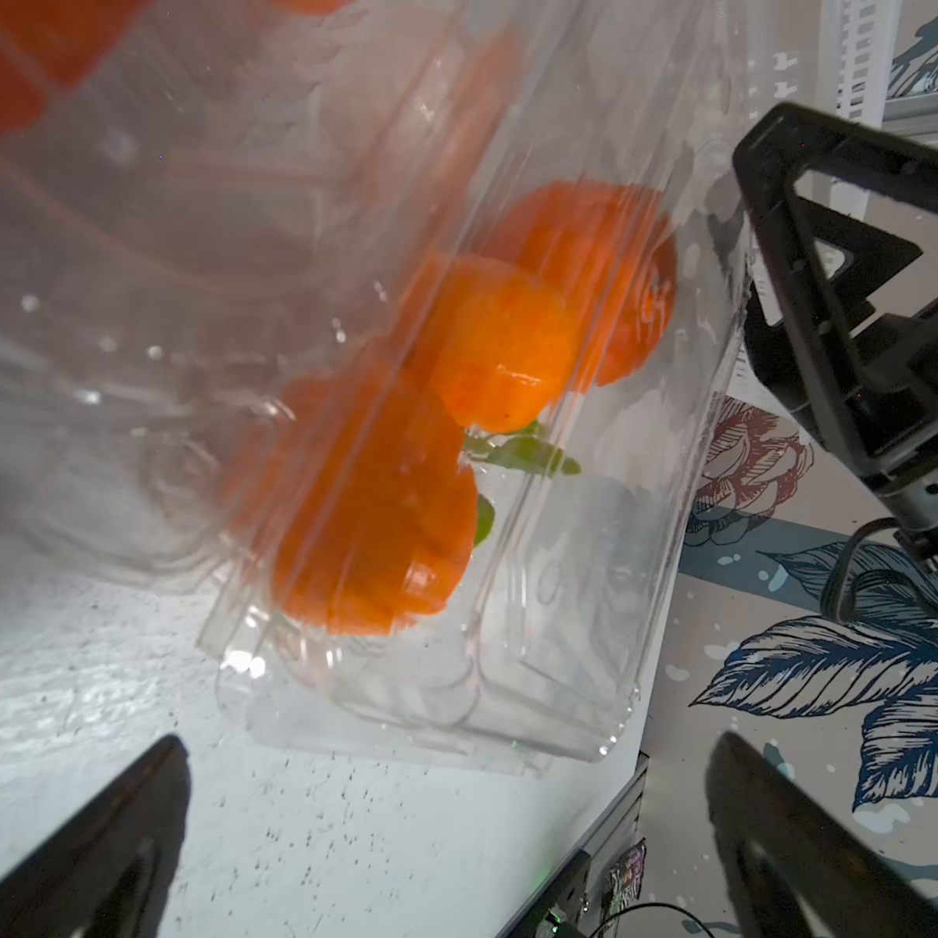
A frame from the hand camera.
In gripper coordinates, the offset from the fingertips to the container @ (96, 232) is 0.07 m left, 0.08 m up and 0.06 m forward.
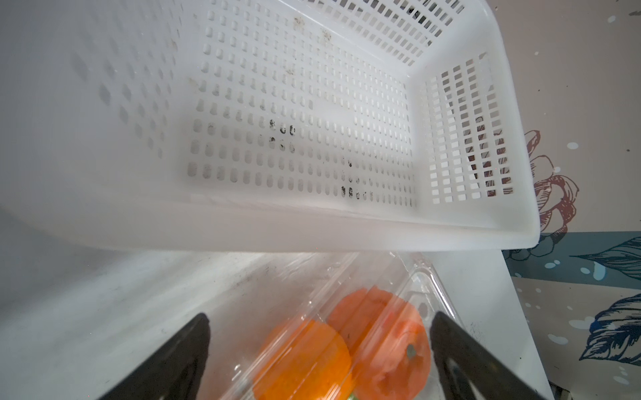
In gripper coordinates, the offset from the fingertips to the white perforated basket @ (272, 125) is 0.04 m left, 0.05 m up and 0.15 m forward.
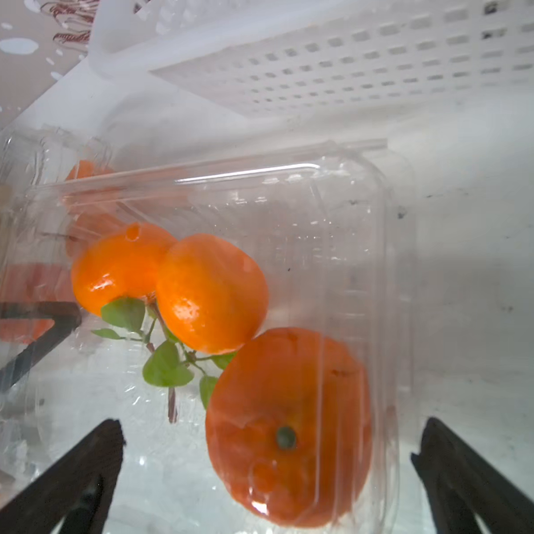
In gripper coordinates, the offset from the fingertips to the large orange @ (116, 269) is 0.09 m left, 0.01 m up and 0.09 m forward.
